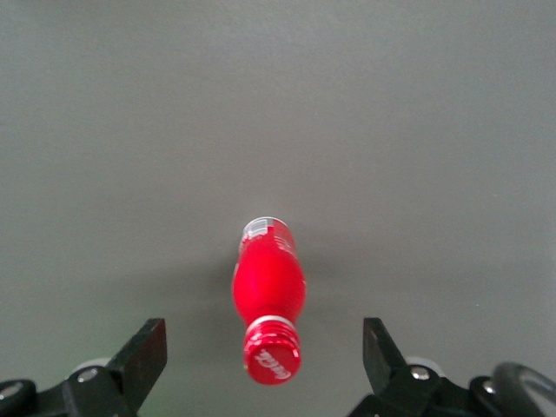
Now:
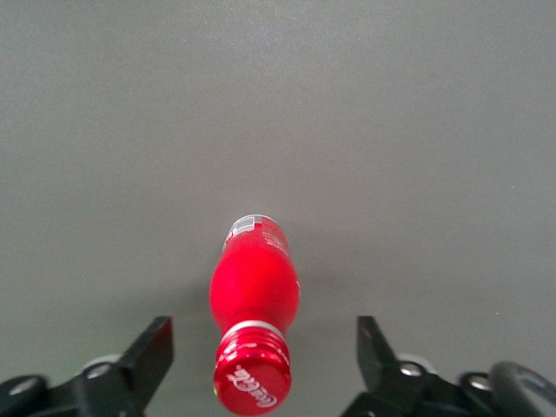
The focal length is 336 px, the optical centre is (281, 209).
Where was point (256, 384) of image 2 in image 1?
[276, 362]
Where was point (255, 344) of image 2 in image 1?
[274, 334]
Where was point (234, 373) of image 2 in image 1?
[259, 355]
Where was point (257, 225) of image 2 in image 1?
[270, 229]
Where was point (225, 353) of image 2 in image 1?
[252, 339]
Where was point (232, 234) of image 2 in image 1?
[248, 236]
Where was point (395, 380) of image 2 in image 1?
on the gripper
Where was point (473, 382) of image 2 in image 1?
on the gripper
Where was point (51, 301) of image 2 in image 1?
[93, 288]
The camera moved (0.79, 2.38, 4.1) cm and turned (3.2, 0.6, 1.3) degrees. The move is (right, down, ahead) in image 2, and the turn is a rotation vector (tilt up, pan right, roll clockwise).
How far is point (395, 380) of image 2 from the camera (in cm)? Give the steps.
Match in image 1: it moves with the camera, so can't triangulate
Depth ≈ 9.1 cm
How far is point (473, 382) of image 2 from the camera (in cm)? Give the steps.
Match in image 1: it moves with the camera, so can't triangulate
Depth ≈ 8.9 cm
